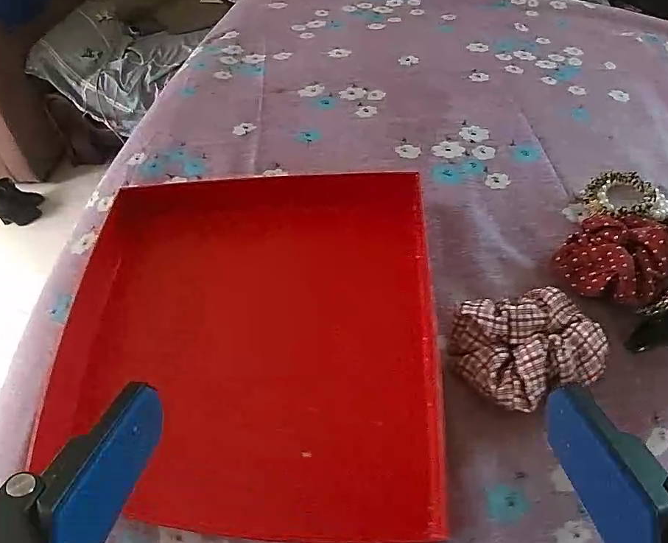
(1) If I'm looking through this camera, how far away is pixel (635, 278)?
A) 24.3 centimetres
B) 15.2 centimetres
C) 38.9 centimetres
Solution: A
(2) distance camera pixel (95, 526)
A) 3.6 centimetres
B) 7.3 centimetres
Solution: B
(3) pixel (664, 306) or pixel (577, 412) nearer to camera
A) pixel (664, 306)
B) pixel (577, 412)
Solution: B
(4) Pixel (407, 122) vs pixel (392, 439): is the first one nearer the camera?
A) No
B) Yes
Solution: A
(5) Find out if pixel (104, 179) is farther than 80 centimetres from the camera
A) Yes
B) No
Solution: B
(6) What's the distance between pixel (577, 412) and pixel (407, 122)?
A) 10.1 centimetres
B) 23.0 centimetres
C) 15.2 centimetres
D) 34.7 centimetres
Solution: D
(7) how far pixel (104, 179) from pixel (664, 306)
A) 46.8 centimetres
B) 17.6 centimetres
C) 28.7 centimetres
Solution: A
